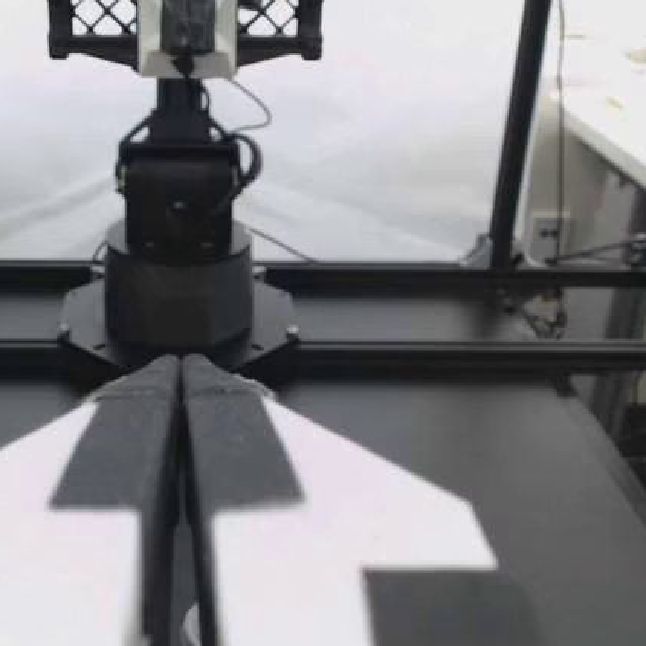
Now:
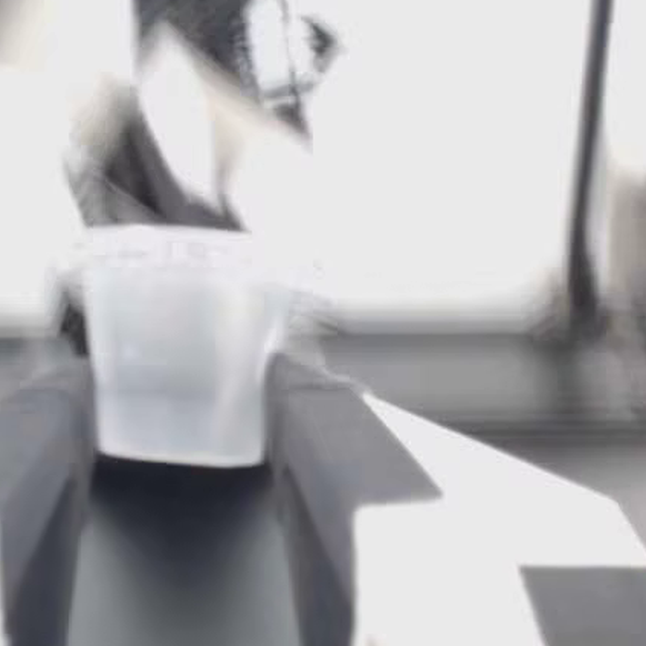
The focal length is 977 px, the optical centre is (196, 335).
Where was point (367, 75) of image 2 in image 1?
[334, 48]
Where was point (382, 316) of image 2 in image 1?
[341, 248]
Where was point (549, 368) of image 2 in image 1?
[468, 302]
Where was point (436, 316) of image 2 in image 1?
[385, 249]
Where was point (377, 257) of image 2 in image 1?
[339, 199]
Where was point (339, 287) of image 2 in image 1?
[306, 223]
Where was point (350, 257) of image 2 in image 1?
[316, 198]
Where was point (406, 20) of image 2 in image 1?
[369, 3]
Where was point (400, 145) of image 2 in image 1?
[360, 107]
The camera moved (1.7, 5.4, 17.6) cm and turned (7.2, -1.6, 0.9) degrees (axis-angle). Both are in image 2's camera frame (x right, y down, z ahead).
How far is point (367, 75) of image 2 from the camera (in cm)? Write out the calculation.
Match in image 1: (334, 48)
Lens distortion: small
Without the rotation = (334, 48) rotated by (-7.2, 1.6, -0.9) degrees = (354, 174)
Parallax in y = 174 - 75 = 99 px
Pixels from centre = 174 - 335 = -161 px
Depth = (focal length * move down - pixels from centre * move ahead) / parallax = (977 * 5.4 - (-161) * 17.6) / 99 = (5275.8 - (-2833.6)) / 99 = 8109.4 / 99 = 81.9 cm
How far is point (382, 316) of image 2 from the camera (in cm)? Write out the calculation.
Match in image 1: (341, 248)
Lens distortion: small
Without the rotation = (341, 248) rotated by (-7.2, 1.6, -0.9) degrees = (368, 368)
Parallax in y = 368 - 316 = 52 px
Pixels from centre = 368 - 335 = 33 px
Depth = (focal length * move down - pixels from centre * move ahead) / parallax = (977 * 5.4 - 33 * 17.6) / 52 = (5275.8 - 580.8) / 52 = 4695 / 52 = 90.3 cm
